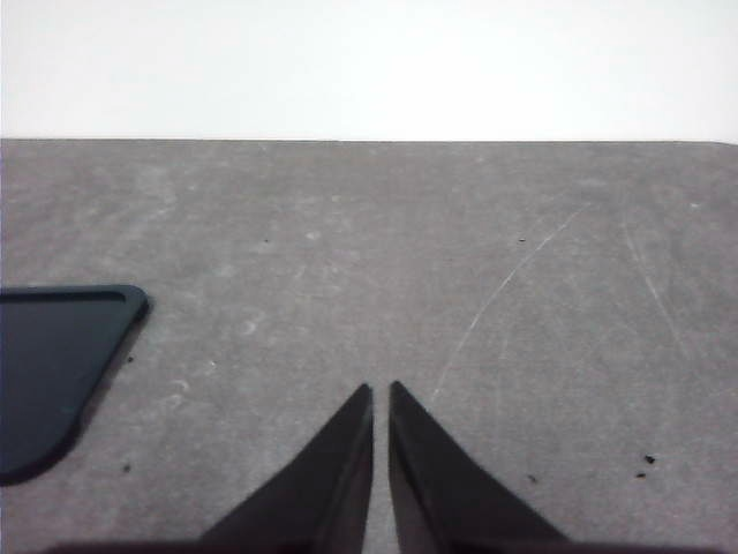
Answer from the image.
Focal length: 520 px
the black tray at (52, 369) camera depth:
30.9 cm
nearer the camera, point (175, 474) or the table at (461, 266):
point (175, 474)
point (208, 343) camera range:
33.6 cm
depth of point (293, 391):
30.0 cm
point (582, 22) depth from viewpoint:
62.9 cm
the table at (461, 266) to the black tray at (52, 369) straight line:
29.2 cm
